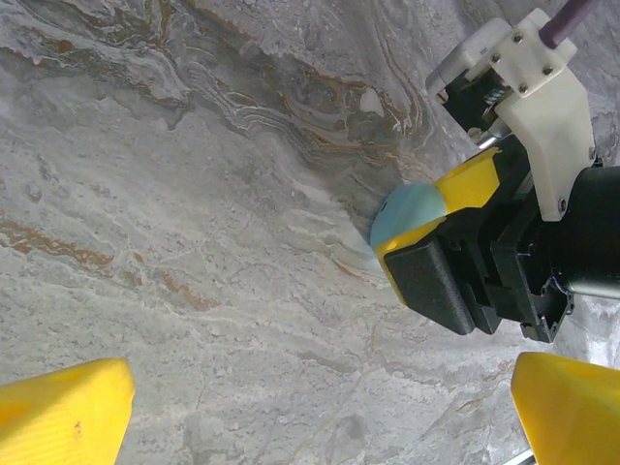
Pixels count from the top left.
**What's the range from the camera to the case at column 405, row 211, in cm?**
Close to 23.3 centimetres.

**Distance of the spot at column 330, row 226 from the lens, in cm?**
Its depth is about 23.4 centimetres.

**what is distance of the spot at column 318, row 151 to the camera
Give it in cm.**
I'd estimate 23.0 centimetres.

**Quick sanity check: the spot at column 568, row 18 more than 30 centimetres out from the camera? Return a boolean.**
false

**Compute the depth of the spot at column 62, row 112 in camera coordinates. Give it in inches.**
It's 6.2 inches away.

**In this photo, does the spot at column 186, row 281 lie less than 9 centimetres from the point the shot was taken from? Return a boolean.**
false

